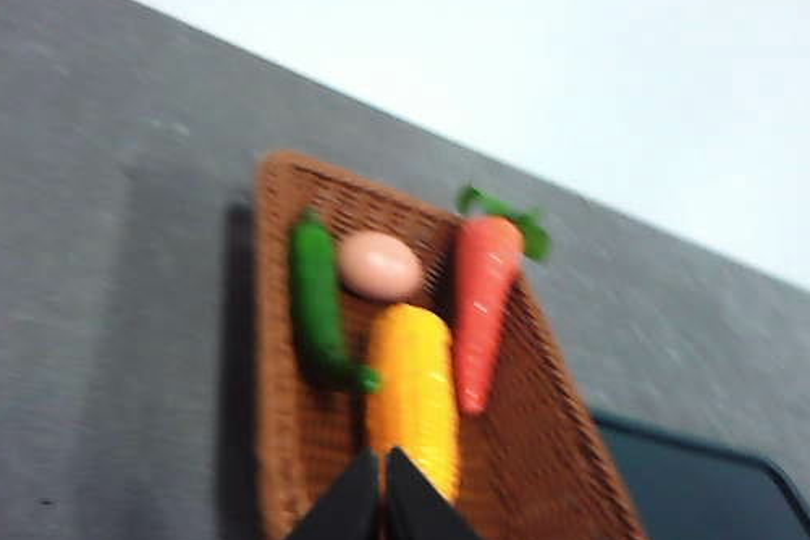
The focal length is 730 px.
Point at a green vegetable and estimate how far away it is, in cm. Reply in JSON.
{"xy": [319, 306], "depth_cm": 40.9}
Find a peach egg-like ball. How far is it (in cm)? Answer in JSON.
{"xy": [380, 265], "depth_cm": 46.1}
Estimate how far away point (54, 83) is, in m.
0.514
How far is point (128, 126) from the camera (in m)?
0.519
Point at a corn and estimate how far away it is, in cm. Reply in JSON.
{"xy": [411, 395], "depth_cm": 36.1}
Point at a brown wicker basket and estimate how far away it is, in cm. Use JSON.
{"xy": [566, 508], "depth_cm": 38.1}
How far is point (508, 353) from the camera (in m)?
0.467
